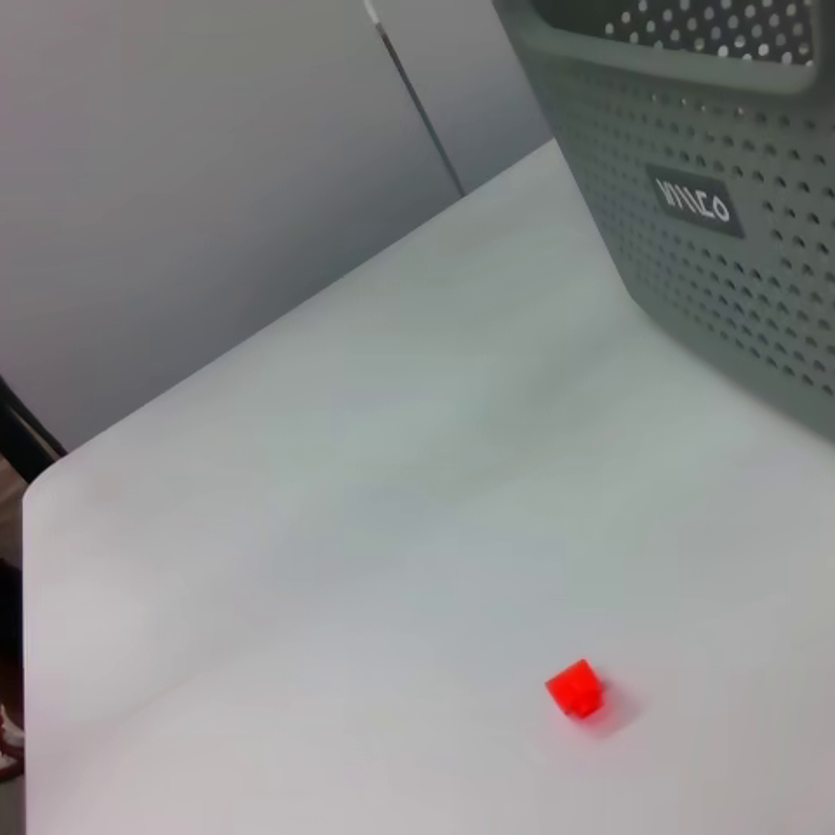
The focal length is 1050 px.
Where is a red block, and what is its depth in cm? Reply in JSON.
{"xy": [578, 688], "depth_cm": 34.9}
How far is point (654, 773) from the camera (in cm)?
31.9
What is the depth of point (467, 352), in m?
0.577
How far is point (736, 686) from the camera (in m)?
0.329
